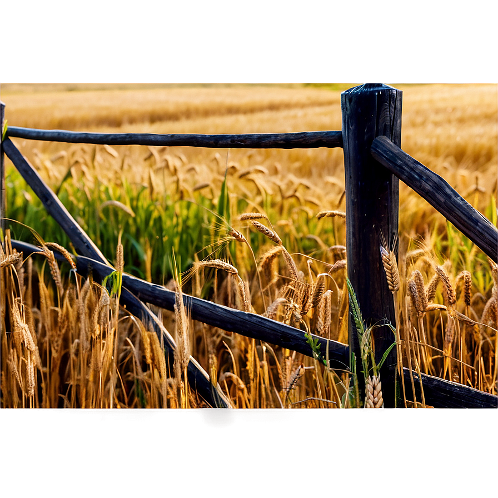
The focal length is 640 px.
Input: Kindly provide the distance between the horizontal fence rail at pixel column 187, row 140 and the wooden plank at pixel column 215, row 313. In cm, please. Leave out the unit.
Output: 37.2
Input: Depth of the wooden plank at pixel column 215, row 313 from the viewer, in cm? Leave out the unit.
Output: 133.8
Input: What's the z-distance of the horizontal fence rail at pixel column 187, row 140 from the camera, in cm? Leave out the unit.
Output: 135.7
